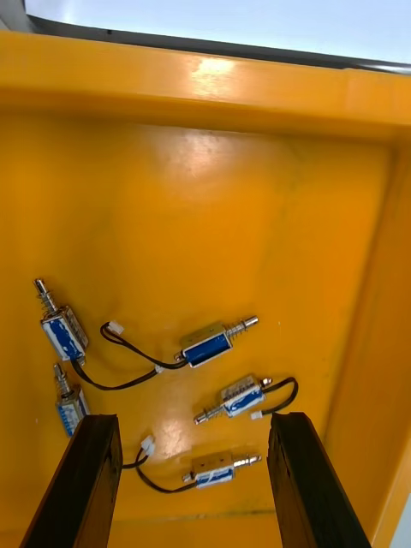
Between pixel (237, 296) and pixel (14, 167), what's the distance in millimetres?
around 147 mm
distance from camera to pixel (14, 167) in millimetres?
around 175 mm
Tell me the distance from the viewpoint to pixel (208, 109). [millimetres]
around 125 mm
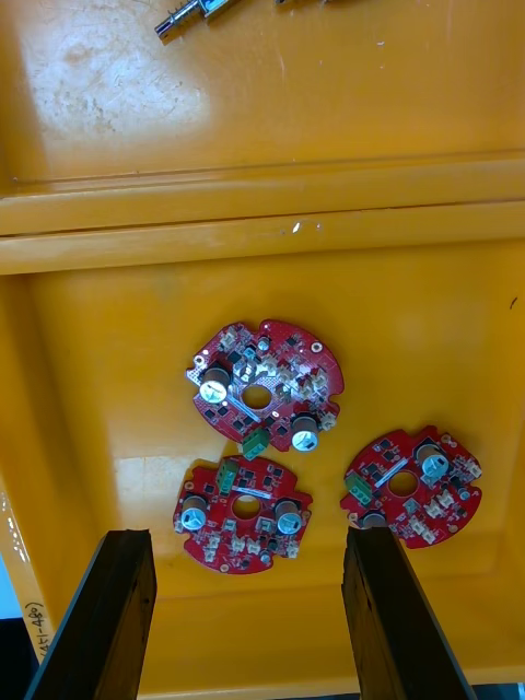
Between pixel (384, 60) and pixel (85, 479), what's the distance in millimetres?
around 305 mm
distance from camera to pixel (50, 120) in millimetres?
around 215 mm
Tell me the distance from the viewpoint to pixel (384, 60). [millimetres]
around 209 mm
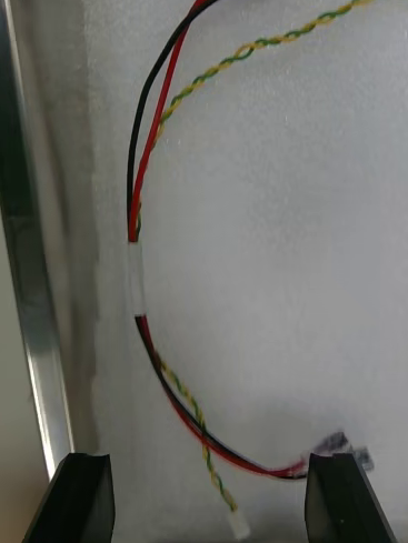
Between pixel (355, 279) and pixel (28, 27), what's the distance in millimetres?
around 117 mm
distance from camera to pixel (355, 279) in millimetres?
around 137 mm
Tell me the distance from the viewpoint to pixel (28, 27). [millimetres]
around 111 mm
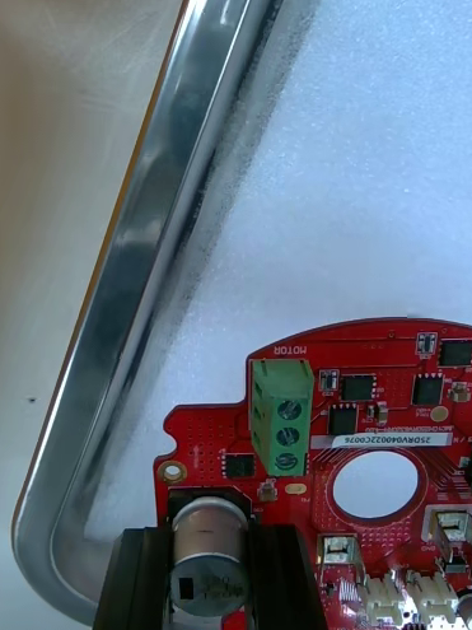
Between pixel (177, 368) and pixel (342, 121), what's the distance in millimetres?
around 83 mm
distance from camera to pixel (43, 33) in millimetres?
around 122 mm
Tell me the distance from the viewpoint to pixel (54, 116). [millimetres]
around 130 mm
